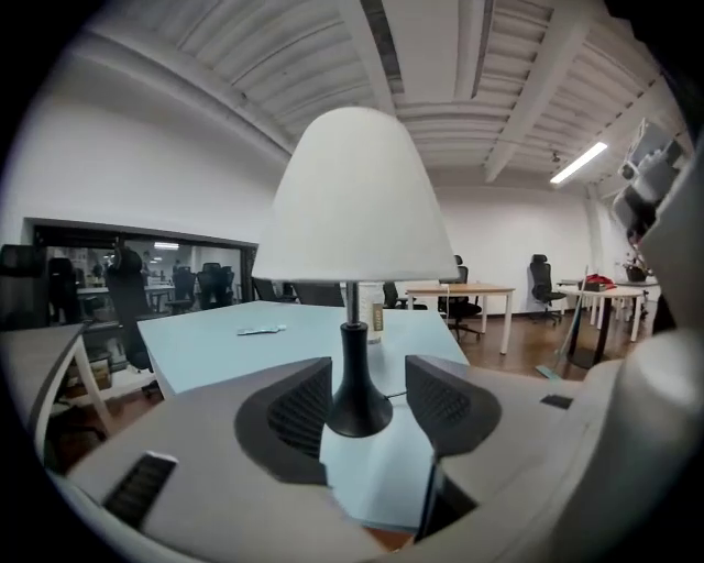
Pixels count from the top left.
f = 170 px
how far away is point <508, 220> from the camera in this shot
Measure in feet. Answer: 8.1 feet
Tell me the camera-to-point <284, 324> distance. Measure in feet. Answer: 1.9 feet
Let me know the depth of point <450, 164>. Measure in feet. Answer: 8.4 feet
